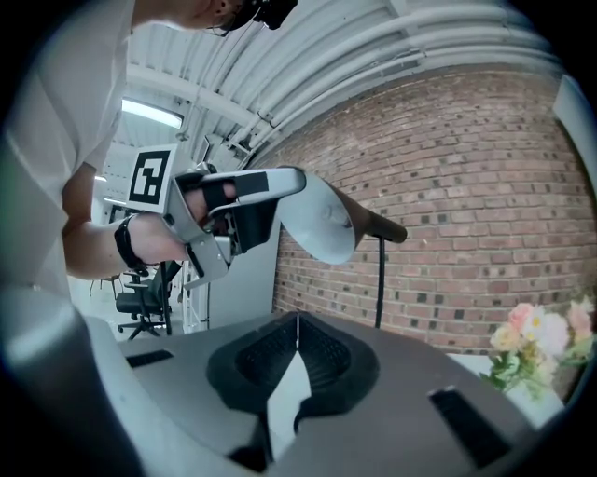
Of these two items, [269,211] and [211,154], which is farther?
[211,154]

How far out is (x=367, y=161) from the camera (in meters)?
0.77

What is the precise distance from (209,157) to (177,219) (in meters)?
2.71

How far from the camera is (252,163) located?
2.11 m

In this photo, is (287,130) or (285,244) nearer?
(285,244)

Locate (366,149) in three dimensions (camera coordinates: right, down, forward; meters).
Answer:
(0.437, -0.569, 0.782)

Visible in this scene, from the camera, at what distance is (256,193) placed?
0.12m

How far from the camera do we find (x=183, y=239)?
0.10 metres

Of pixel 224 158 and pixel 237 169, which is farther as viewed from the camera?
pixel 237 169

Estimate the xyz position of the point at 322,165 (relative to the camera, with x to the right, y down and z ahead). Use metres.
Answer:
(0.183, -0.558, 1.025)

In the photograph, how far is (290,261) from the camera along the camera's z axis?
3.554 feet

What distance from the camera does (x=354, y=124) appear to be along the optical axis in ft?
2.85

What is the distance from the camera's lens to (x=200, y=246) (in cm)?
12.2

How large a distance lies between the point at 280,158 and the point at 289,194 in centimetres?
161.2

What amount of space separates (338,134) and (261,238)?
3.901 ft

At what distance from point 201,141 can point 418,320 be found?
10.842 feet

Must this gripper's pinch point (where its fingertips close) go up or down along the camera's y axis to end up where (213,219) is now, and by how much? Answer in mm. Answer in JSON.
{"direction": "up", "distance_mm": 71}

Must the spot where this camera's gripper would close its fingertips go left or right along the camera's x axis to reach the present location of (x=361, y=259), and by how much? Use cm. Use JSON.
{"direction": "right", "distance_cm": 33.9}

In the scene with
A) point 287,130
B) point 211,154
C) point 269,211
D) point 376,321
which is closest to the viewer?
point 269,211

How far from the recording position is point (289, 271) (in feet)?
3.52

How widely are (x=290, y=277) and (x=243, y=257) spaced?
38.1cm

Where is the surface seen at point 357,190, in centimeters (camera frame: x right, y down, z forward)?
(35.3, -27.8, 78.9)

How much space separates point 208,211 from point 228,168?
2.62 metres

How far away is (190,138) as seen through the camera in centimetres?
175.2

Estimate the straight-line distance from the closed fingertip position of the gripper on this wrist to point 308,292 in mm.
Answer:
871

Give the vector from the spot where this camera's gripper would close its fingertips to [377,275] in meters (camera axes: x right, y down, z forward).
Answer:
(0.397, 0.139, 0.530)

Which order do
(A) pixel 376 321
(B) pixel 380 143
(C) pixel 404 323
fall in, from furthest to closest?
(B) pixel 380 143 → (C) pixel 404 323 → (A) pixel 376 321
